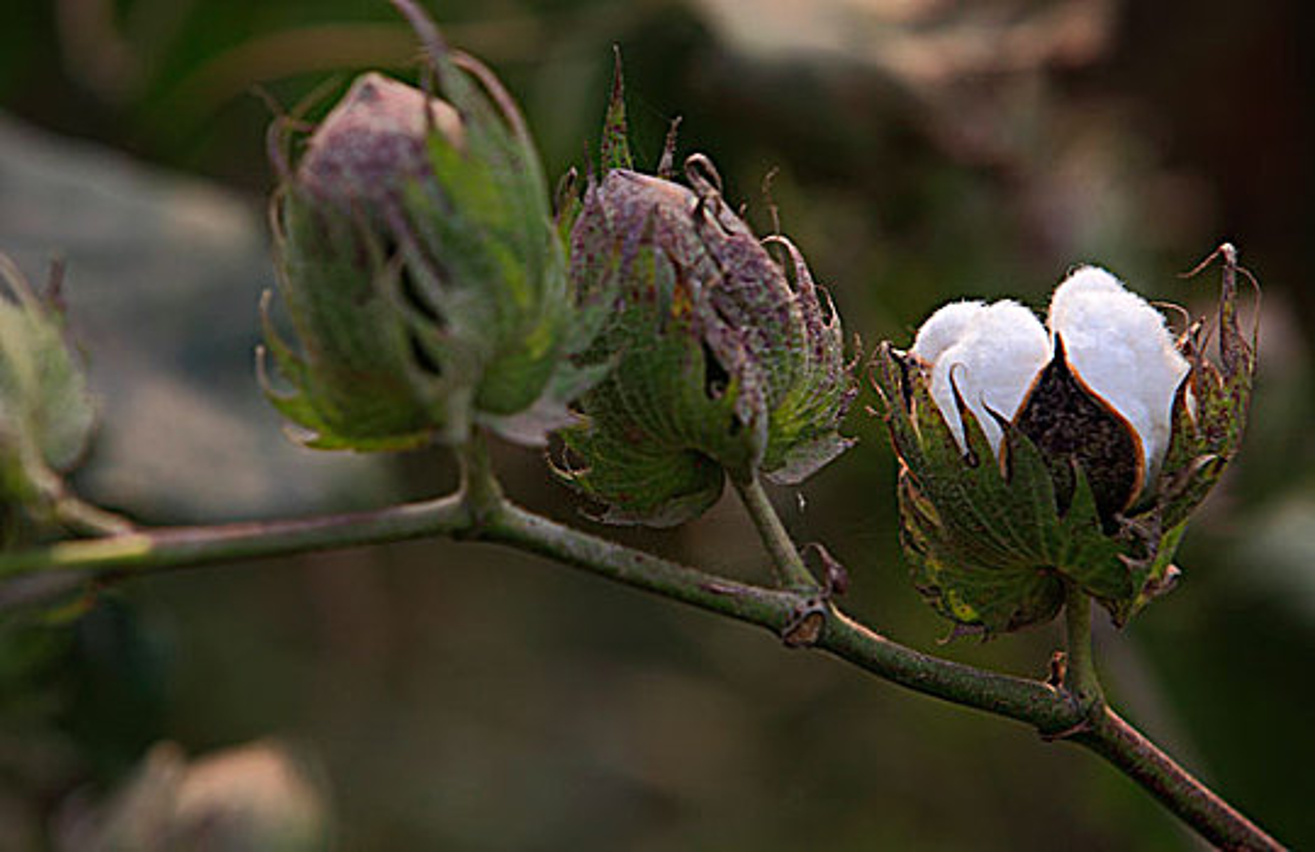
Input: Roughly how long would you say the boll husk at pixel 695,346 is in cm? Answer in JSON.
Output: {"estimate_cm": 5.4}
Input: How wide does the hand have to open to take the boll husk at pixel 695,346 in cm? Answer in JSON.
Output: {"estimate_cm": 3.3}
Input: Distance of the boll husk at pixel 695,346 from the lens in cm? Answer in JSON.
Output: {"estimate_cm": 32.6}
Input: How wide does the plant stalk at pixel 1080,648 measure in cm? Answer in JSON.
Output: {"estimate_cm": 0.3}
